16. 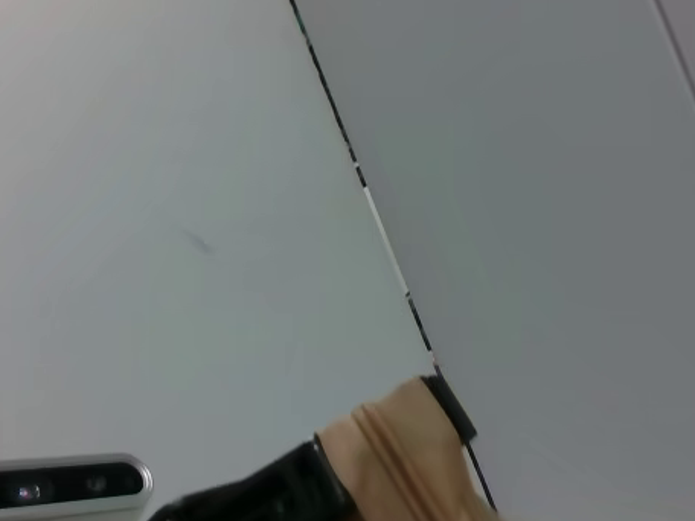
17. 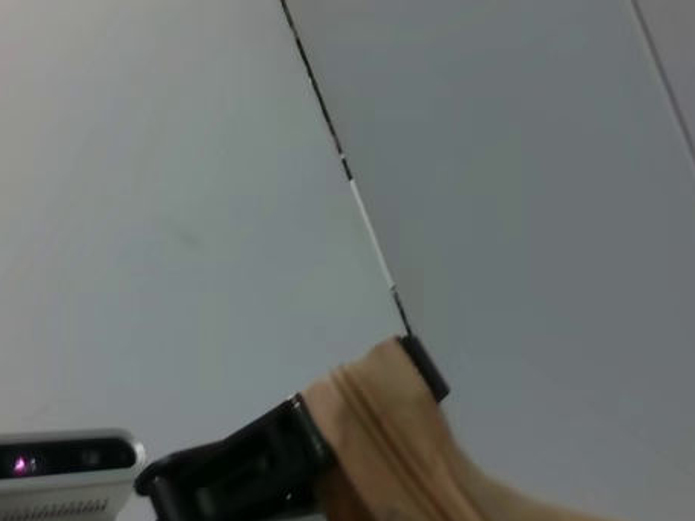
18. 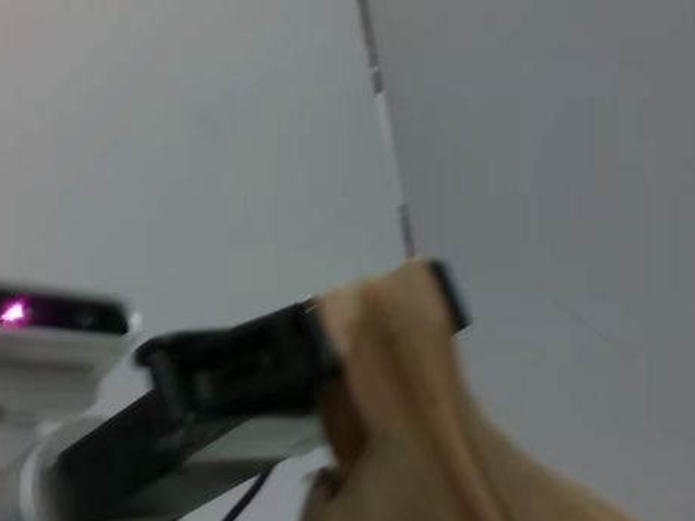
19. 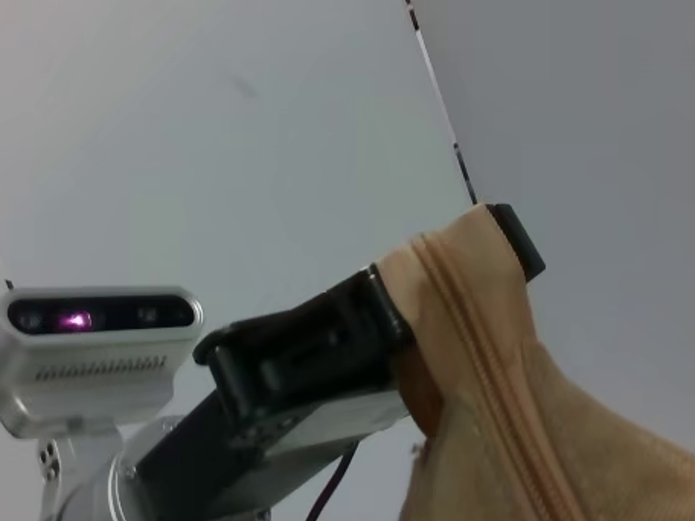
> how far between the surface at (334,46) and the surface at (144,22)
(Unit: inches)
Around 6.2 inches, point to point.
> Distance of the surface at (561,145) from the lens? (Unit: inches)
Somewhere near 28.0 inches.
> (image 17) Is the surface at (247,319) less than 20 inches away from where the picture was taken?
no
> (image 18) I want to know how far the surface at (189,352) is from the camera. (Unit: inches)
9.2 inches.
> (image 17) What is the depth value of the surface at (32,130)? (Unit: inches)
30.5 inches or so.
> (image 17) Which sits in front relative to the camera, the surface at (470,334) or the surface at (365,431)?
Pretty sure it's the surface at (365,431).
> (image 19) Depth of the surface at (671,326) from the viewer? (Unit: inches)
26.6 inches from the camera.
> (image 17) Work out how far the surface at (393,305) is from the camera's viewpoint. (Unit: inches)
It's roughly 33.6 inches from the lens.
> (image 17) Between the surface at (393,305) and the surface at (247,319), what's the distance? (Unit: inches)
Around 5.4 inches.
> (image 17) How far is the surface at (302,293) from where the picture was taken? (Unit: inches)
That's 32.6 inches.
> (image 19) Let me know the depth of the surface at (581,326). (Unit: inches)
Roughly 29.7 inches from the viewpoint.
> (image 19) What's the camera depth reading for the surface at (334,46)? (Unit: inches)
31.0 inches, roughly.
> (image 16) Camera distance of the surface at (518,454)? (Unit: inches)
It's 30.3 inches away.
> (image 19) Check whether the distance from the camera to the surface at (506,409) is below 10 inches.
yes
